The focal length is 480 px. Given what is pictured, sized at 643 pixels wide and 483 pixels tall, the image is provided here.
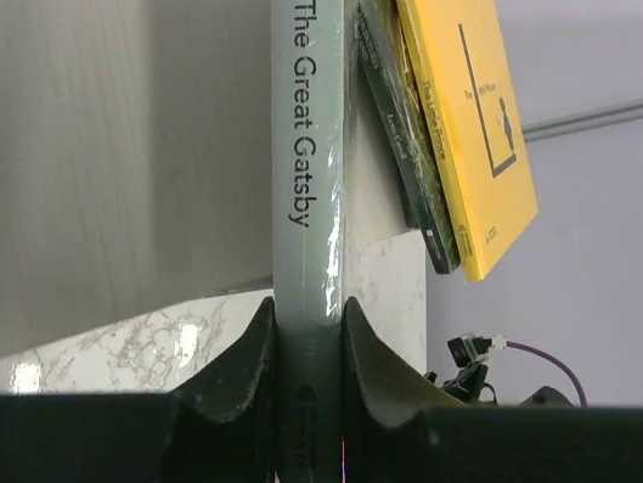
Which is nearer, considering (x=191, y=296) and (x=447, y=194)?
(x=191, y=296)

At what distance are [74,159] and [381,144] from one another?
20.5cm

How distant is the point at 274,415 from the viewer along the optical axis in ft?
0.280

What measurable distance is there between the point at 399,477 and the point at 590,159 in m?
1.039

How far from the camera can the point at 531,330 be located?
96.1 cm

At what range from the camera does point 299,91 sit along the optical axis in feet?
0.349

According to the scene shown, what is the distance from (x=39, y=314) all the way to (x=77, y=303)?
0.011 meters

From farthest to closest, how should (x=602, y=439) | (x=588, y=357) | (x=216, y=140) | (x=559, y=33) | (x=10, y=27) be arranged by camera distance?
1. (x=588, y=357)
2. (x=559, y=33)
3. (x=216, y=140)
4. (x=10, y=27)
5. (x=602, y=439)

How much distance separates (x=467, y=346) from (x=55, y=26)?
2.003 ft

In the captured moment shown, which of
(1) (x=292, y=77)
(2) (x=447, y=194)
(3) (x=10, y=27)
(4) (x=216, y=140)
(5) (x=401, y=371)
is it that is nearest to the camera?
(5) (x=401, y=371)

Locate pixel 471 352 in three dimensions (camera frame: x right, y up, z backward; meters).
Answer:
(0.200, -0.148, -0.641)

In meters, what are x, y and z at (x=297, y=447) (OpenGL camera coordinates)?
(-0.006, -0.048, -0.112)

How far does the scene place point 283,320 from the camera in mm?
112

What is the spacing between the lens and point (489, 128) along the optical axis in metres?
0.341

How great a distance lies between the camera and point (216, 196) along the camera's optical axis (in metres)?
0.187

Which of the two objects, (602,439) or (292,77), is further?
(292,77)

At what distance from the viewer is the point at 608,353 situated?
87.4 cm

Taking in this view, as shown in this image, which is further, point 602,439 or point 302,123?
point 302,123

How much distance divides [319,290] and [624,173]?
0.972m

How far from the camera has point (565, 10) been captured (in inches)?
24.37

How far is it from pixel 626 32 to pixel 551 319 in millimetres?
527

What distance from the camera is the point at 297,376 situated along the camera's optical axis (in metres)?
0.112

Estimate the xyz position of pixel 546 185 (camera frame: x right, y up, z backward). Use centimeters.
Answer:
(46.0, 11.5, -97.5)
